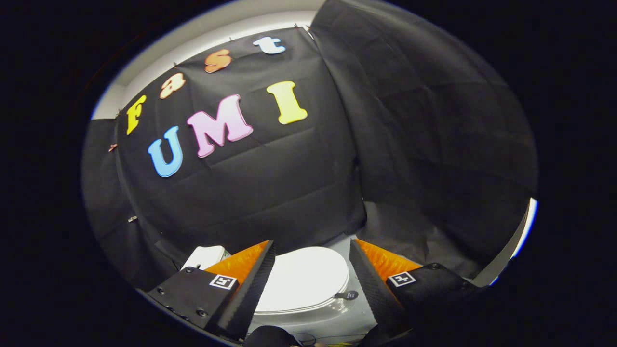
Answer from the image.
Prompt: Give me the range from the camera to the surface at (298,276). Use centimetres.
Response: roughly 50.4 cm

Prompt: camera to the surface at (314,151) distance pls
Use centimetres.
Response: roughly 90.9 cm

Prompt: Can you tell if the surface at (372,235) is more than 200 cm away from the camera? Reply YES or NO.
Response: NO

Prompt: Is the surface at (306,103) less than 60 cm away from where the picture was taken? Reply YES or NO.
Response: NO

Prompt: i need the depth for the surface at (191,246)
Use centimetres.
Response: roughly 82.9 cm

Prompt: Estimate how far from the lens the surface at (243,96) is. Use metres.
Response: roughly 0.758 m

